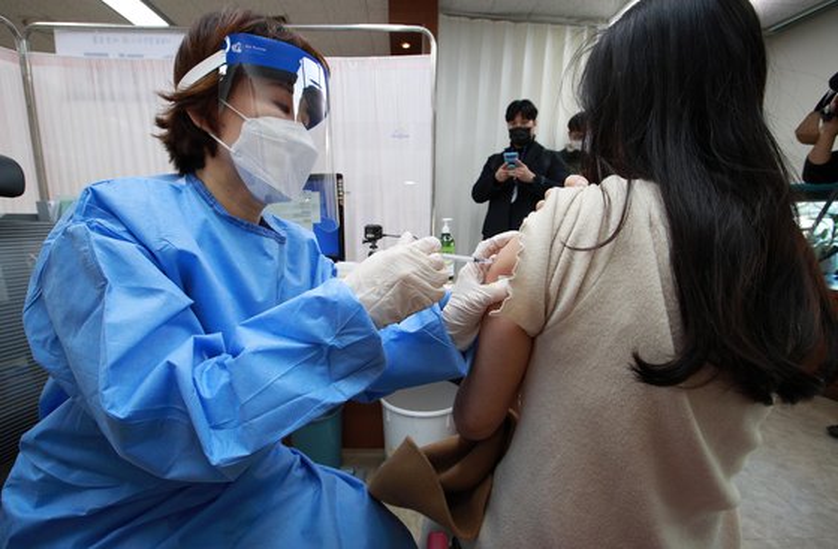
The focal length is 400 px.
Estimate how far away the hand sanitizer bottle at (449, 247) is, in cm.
209.0
